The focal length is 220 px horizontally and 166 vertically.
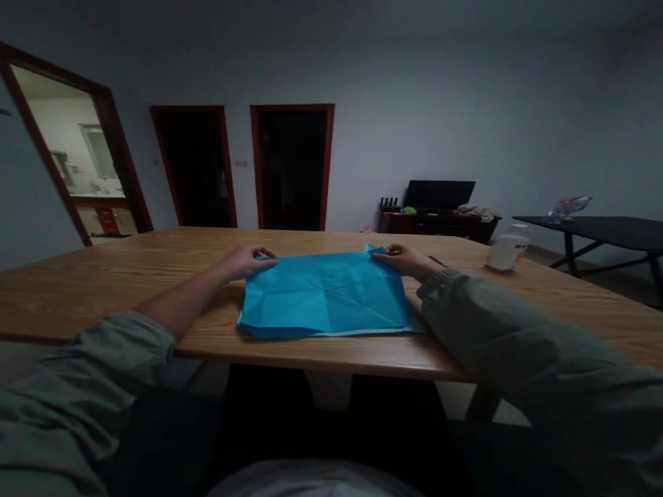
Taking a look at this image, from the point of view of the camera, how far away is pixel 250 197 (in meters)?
2.469

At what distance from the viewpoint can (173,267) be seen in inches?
19.91

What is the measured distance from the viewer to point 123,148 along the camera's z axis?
1709 millimetres

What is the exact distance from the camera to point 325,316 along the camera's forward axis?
350mm

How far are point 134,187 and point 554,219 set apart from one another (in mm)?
3478

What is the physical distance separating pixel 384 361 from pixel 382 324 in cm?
6.9

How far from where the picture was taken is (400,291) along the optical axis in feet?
1.292

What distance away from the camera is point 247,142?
221.1 cm

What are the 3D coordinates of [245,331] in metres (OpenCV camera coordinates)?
(-0.129, 0.163, 0.310)

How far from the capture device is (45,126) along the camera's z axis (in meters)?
1.771

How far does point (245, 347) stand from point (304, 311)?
0.356 feet

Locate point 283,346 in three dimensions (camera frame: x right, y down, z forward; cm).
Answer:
(-6.6, 17.6, 28.8)

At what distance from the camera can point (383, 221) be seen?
2505 mm

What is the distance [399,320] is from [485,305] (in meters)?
0.118

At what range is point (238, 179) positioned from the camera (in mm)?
2396

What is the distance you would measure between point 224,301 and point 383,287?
287 millimetres

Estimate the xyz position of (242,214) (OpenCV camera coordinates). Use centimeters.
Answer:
(-113.5, -56.8, 259.7)
